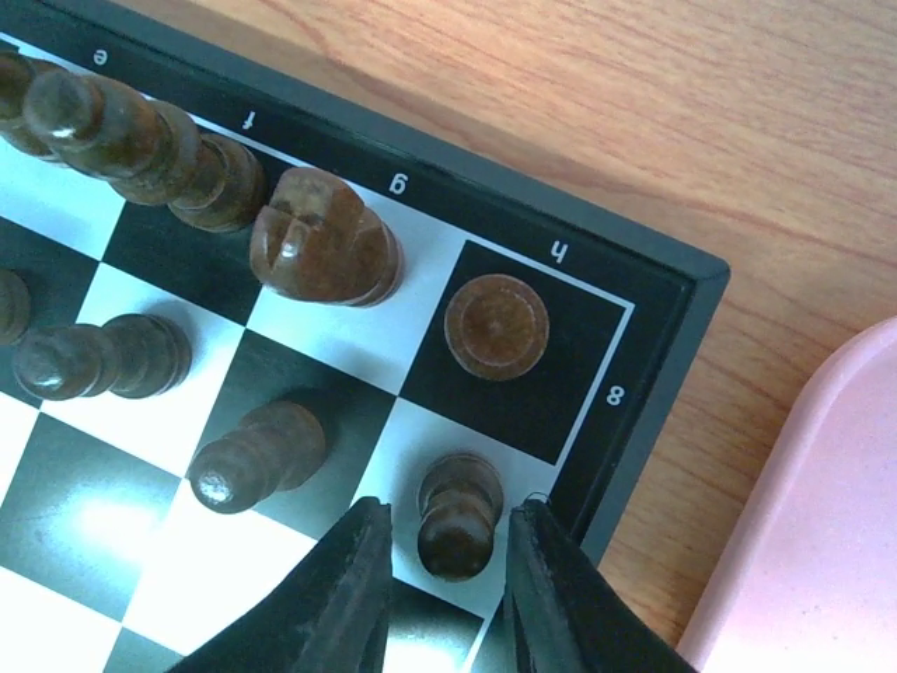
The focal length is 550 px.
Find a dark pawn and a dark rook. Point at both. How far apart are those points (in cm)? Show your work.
Dark pawn: pixel (459, 512), depth ≈ 8.0 cm
Dark rook: pixel (496, 325), depth ≈ 7.0 cm
Difference in the image plane ≈ 2.7 cm
Depth difference = 8.0 - 7.0 = 1.0 cm
Total distance = √(difference in the image plane² + depth difference²) = √(2.7² + 1.0²) = 2.9 cm
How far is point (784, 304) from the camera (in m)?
0.113
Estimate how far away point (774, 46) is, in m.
0.112
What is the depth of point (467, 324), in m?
0.070
